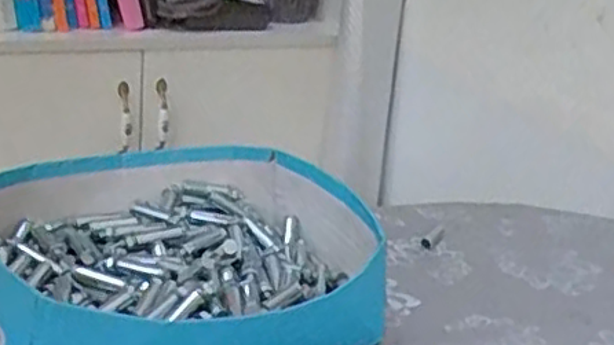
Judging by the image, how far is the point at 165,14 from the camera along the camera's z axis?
1281mm

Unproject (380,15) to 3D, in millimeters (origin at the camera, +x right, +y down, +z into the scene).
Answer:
(125, -269, 1397)

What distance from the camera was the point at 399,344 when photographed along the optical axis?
0.62 m

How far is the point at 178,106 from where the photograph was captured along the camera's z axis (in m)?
1.33

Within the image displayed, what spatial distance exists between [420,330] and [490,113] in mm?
704

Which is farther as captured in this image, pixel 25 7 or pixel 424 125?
pixel 424 125

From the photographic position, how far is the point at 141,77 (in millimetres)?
1296

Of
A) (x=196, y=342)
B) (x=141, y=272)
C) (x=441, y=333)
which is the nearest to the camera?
(x=196, y=342)

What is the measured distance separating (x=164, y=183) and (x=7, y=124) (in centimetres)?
67.2

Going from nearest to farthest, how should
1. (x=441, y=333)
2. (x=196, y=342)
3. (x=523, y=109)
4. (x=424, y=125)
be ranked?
1. (x=196, y=342)
2. (x=441, y=333)
3. (x=523, y=109)
4. (x=424, y=125)

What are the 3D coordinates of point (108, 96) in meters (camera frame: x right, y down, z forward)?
(-0.327, -0.124, 1.301)

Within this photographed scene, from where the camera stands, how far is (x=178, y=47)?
1312mm

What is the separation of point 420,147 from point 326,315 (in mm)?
865

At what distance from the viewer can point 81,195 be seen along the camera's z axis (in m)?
0.67

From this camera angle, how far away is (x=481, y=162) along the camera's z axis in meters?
1.29

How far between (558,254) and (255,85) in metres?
0.72

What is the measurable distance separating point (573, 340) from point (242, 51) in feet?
2.81

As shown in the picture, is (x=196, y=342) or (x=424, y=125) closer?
(x=196, y=342)

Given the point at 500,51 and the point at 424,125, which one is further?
the point at 424,125

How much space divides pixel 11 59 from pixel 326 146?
0.56 meters

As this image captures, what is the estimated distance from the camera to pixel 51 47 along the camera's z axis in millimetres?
1179

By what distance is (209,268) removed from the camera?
0.59 metres

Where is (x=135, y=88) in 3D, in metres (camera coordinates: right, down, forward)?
(-0.281, -0.137, 1.298)
